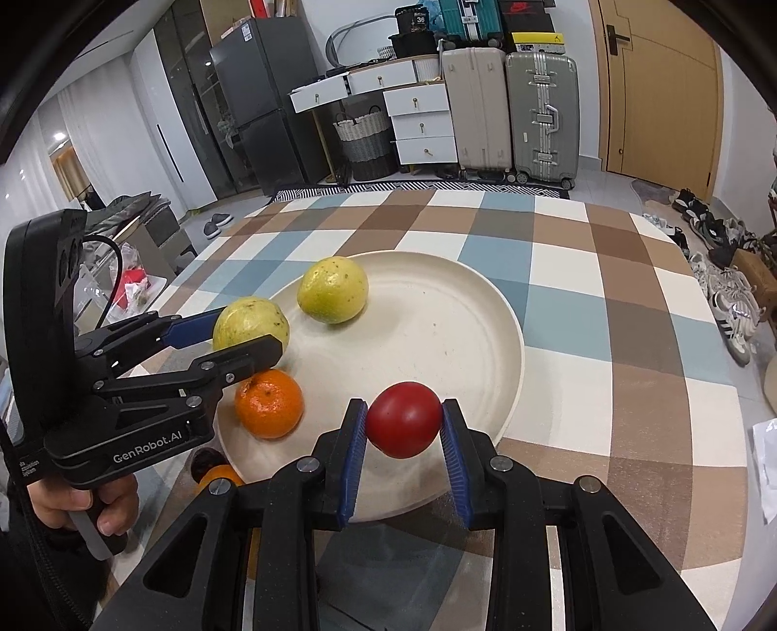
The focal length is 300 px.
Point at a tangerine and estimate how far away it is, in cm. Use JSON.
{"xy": [268, 402], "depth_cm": 15.0}
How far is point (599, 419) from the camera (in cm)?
13.9
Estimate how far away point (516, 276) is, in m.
0.23
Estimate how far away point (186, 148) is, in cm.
181.5
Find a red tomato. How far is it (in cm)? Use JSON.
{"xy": [406, 415], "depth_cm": 10.8}
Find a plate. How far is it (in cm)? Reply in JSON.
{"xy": [435, 325], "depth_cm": 20.4}
